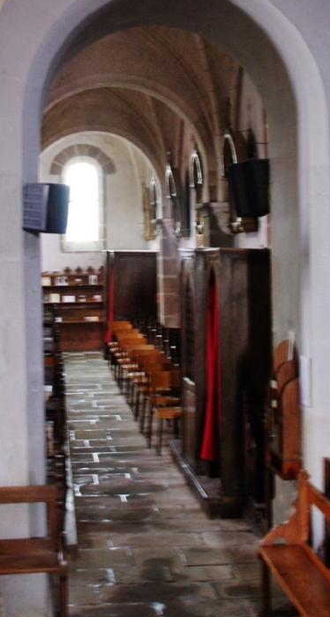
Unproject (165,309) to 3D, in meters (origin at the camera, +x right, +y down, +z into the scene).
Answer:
(0.00, 0.01, 13.39)

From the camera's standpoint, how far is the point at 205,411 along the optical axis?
7.02 meters

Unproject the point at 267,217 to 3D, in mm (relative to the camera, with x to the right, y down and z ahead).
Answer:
(829, -742, 7562)

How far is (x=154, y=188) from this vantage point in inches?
621

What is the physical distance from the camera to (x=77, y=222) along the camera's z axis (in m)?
18.9

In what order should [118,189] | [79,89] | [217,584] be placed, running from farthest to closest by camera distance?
[118,189] → [79,89] → [217,584]

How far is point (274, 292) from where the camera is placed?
214 inches

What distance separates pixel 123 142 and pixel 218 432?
12.4 meters

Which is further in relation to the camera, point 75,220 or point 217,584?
point 75,220

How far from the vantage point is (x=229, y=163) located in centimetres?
872

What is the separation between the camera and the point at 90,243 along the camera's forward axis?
1900cm

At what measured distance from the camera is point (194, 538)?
19.8 feet

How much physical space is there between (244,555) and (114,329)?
830 cm

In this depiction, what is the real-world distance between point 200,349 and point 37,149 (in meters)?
2.81

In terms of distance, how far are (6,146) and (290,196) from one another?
169cm

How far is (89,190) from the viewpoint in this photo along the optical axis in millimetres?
18834

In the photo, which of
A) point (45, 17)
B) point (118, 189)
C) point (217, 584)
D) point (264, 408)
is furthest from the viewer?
point (118, 189)

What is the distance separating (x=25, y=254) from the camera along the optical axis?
4.45 metres

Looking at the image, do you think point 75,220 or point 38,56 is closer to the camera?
point 38,56

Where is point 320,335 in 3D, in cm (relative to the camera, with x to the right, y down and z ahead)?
(77, 13, 468)

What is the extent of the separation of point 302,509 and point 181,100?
19.6 feet

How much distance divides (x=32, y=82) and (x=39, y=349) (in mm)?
1303

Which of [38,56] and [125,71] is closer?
[38,56]
